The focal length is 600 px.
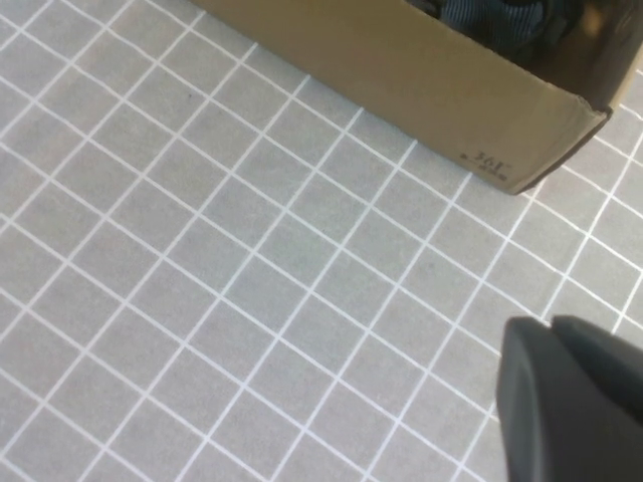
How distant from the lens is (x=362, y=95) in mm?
455

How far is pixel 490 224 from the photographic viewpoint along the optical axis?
1.481 ft

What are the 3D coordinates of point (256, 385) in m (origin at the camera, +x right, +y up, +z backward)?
(-0.037, -0.090, -0.396)

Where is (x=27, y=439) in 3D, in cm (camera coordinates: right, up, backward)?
(-17.3, -11.6, -37.0)

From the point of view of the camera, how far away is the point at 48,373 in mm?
383

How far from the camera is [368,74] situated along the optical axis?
16.79 inches

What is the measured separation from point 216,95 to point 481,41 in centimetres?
21.1

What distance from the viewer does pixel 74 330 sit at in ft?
1.286

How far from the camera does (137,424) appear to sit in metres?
0.379

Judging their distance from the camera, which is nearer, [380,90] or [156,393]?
[156,393]

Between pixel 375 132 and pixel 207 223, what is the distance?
0.483ft

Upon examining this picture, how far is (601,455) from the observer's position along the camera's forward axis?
78 mm

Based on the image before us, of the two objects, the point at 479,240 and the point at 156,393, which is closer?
the point at 156,393

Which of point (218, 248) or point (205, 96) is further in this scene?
point (205, 96)

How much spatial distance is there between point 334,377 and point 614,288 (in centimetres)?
21.8

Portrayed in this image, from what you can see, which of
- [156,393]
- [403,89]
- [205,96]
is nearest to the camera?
[156,393]

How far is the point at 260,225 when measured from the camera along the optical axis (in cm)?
42.8

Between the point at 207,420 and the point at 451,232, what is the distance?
21.6cm

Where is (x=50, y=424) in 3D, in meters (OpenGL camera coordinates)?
(-0.161, -0.108, -0.374)

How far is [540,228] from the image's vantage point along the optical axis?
45.5cm

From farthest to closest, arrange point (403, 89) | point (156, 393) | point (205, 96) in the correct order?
point (205, 96), point (403, 89), point (156, 393)

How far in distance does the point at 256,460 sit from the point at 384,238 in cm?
17.5

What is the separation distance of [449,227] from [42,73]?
0.316 meters
